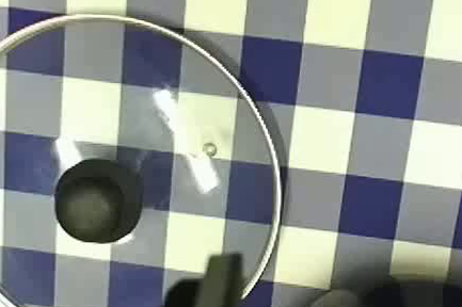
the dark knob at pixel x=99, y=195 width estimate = 55 mm
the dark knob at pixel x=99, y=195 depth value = 505 mm
